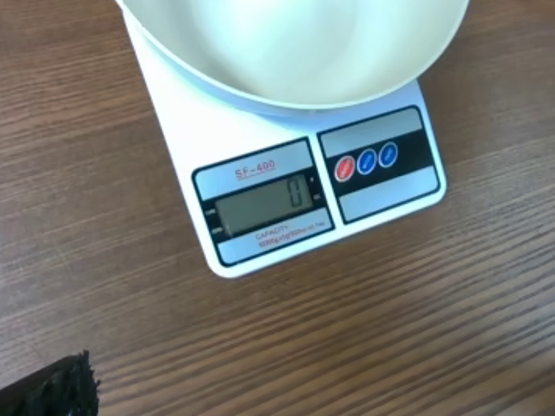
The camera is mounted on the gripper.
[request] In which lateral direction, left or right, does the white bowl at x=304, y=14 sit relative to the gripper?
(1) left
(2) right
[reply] 1
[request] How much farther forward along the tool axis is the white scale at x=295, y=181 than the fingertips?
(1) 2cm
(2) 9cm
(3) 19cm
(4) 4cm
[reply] 3
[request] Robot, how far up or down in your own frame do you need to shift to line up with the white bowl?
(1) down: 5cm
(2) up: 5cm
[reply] 2
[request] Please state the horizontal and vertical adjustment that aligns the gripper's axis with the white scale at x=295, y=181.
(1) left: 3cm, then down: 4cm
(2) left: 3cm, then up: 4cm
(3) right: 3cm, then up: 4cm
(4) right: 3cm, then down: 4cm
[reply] 1
